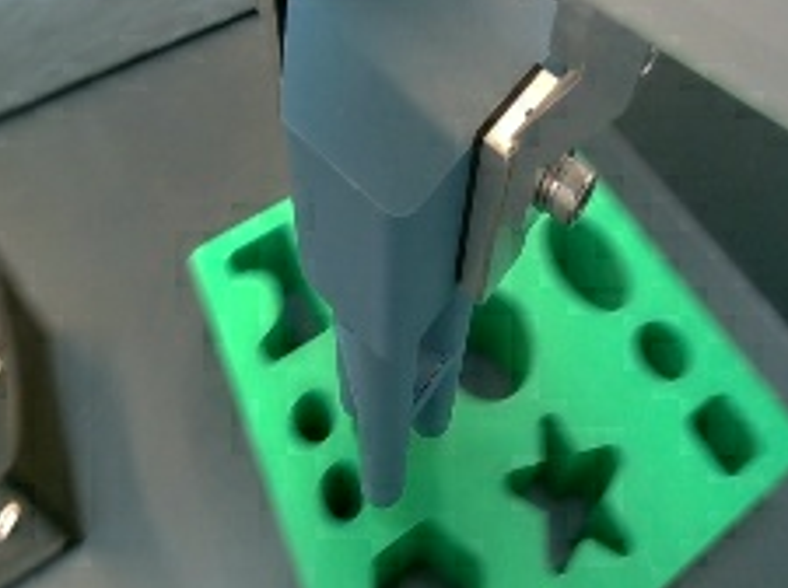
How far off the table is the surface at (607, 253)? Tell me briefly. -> It's 43 millimetres up.
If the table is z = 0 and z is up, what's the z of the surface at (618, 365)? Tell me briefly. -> It's 49 millimetres up.
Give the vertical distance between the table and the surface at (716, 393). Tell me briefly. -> It's 49 millimetres up.
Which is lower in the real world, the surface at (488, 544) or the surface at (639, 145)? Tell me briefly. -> The surface at (639, 145) is lower.
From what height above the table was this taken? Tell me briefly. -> The camera is at 292 millimetres.
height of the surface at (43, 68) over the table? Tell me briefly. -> It's 16 millimetres up.
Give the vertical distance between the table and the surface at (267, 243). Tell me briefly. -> Its height is 42 millimetres.
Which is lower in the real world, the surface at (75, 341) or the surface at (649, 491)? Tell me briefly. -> It's the surface at (75, 341).
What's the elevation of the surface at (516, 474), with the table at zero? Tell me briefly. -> It's 45 millimetres up.
